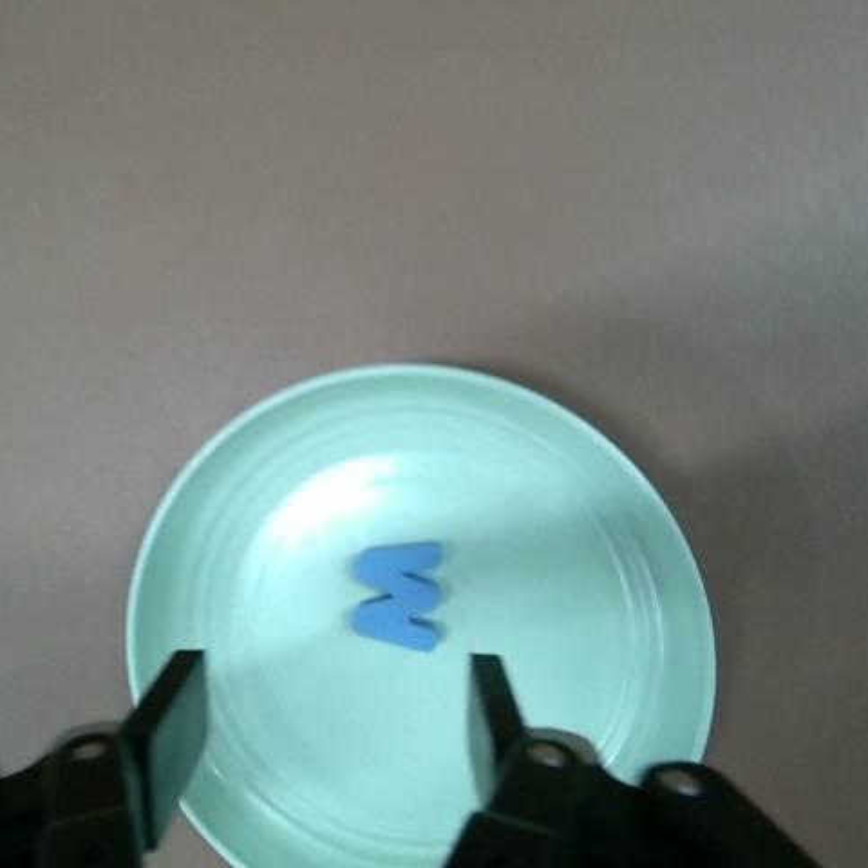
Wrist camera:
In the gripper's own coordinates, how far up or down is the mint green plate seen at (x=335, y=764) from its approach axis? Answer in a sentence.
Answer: The gripper's vertical error to the mint green plate seen at (x=335, y=764), expressed in its own frame, is 68 mm down.
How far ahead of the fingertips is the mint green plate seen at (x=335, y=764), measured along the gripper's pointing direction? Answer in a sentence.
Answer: To be level with the mint green plate seen at (x=335, y=764), the gripper must still advance 93 mm.
